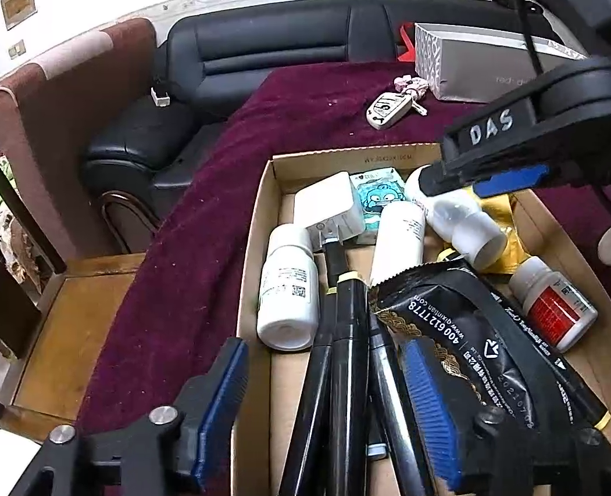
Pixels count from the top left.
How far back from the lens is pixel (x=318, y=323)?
17.8 centimetres
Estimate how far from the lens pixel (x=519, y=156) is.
10.2 centimetres
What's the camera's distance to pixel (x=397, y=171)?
29.8 centimetres
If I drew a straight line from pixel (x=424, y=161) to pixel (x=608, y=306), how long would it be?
19.4 centimetres
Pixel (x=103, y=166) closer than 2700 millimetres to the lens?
yes
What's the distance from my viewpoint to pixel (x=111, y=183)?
111.4 centimetres
